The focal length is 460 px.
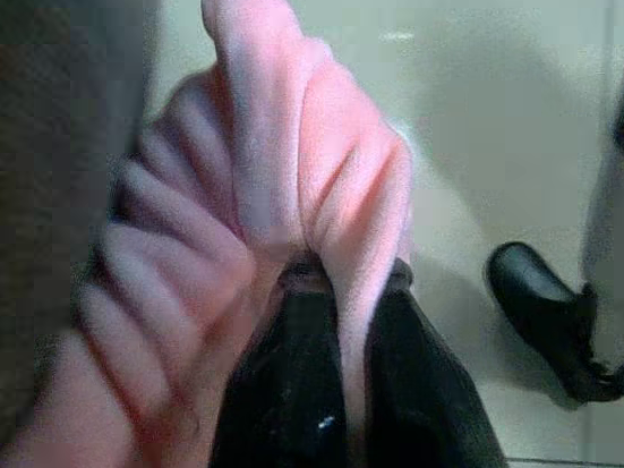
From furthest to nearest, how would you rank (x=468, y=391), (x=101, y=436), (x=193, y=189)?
(x=193, y=189) → (x=101, y=436) → (x=468, y=391)

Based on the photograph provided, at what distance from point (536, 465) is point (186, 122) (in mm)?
485

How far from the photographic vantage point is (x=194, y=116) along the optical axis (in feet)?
0.368

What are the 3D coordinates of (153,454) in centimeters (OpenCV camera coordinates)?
(-3.1, 4.4, 9.0)

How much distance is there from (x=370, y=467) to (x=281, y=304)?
0.027 meters

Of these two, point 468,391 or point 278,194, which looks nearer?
point 468,391

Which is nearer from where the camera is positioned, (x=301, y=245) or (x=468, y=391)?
(x=468, y=391)

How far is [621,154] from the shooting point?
0.825ft

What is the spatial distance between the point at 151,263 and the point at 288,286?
44 mm

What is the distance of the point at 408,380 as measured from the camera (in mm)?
62

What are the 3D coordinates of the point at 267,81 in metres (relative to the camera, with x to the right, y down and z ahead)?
(-0.009, -0.032, 0.098)

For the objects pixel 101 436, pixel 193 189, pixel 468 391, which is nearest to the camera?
pixel 468 391

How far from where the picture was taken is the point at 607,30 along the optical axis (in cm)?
53.6

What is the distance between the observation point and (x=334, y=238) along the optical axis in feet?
0.276

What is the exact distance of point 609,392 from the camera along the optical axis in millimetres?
451

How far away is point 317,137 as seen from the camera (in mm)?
96

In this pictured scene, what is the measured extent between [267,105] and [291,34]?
18 millimetres

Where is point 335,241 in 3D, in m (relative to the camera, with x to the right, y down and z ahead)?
(0.004, 0.002, 0.083)

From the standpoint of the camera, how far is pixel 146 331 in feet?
0.328

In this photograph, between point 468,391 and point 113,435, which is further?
point 113,435

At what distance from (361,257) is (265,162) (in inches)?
1.28

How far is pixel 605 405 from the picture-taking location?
17.90 inches

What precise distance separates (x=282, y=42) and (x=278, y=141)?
0.022 m
